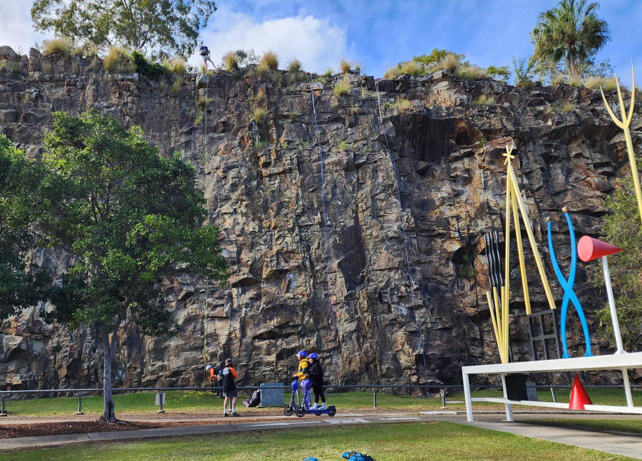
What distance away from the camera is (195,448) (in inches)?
289

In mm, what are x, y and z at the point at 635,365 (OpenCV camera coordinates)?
(4121, 1767, 6051)

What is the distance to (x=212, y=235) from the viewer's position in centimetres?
1327

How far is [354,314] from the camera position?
21.7 meters

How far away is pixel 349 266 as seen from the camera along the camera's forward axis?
22891 millimetres

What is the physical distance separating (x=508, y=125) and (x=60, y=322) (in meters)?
24.6

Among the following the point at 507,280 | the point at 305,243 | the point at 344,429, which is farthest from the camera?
the point at 305,243

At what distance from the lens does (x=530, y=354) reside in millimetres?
22188

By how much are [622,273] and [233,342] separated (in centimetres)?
1695

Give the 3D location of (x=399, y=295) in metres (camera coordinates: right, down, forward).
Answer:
(3.77, 3.13, 22.22)

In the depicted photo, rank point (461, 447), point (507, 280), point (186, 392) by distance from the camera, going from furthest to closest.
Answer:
point (186, 392) → point (507, 280) → point (461, 447)

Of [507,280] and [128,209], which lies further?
[128,209]

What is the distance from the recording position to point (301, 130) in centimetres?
2662

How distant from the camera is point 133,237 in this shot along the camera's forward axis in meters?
12.3

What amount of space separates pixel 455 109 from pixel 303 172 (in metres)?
9.88

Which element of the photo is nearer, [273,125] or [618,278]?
[618,278]

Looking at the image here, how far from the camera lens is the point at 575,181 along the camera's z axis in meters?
26.4

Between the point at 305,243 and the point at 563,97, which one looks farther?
the point at 563,97

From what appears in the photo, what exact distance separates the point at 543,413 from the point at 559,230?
14463mm

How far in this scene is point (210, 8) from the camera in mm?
34156

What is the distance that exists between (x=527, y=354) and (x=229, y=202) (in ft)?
54.1

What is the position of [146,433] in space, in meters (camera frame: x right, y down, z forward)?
(-3.71, 4.31, 9.83)

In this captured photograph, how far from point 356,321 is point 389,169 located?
881 centimetres
